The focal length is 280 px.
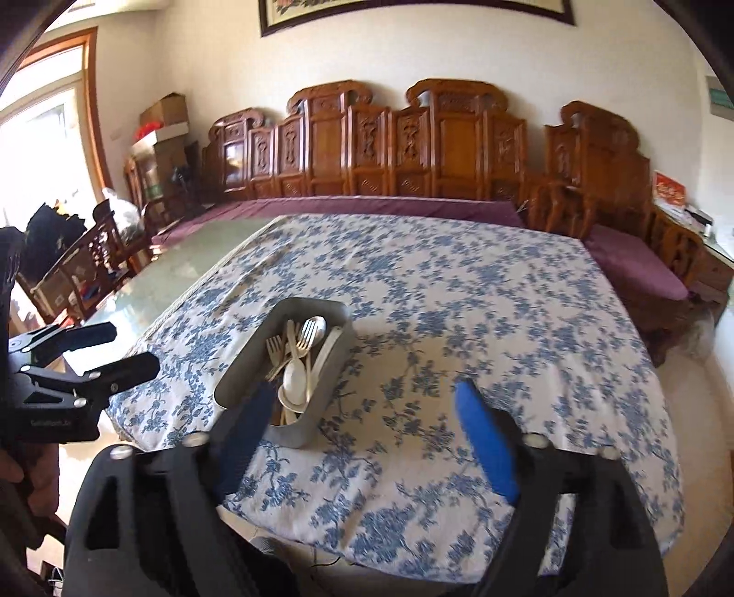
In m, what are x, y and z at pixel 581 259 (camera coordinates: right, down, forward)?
(0.562, -0.133, 0.571)

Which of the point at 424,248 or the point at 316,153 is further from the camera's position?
the point at 316,153

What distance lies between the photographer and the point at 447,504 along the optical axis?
0.225 m

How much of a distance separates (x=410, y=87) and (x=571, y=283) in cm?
125.1

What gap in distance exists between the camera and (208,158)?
1.633 meters

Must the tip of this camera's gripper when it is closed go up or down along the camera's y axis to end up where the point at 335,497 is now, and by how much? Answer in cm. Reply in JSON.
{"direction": "down", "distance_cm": 15.4}

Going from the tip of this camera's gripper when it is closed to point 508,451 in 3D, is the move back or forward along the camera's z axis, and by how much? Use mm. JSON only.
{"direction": "back", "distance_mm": 55}

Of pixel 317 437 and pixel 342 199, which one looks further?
pixel 342 199

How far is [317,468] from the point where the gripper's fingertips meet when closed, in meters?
0.202

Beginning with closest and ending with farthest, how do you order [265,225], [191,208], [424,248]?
[424,248]
[265,225]
[191,208]

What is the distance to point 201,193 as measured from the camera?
1.712 meters

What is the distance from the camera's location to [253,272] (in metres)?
0.611

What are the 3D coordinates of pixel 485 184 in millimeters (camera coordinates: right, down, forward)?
(593, -619, 1212)

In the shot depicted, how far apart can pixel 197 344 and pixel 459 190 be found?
1312 millimetres

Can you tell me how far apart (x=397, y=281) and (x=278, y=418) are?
330 millimetres

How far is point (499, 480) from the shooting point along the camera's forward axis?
0.074m

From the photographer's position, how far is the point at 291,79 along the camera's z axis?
1.239 meters

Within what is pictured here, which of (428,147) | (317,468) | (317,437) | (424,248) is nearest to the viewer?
(317,468)

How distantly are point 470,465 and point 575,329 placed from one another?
314 mm

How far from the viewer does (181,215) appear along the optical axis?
156.7 centimetres

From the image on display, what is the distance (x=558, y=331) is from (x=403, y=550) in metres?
0.398

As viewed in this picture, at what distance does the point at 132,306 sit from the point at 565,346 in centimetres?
96.2

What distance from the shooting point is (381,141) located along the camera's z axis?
1287 millimetres

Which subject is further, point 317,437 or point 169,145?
point 169,145

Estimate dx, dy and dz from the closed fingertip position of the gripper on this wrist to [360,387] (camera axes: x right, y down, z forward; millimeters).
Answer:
(-7, 63, 226)

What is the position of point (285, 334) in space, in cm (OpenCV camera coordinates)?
(-11.9, 3.6, 41.0)

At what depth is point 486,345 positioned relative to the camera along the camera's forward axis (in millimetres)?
389
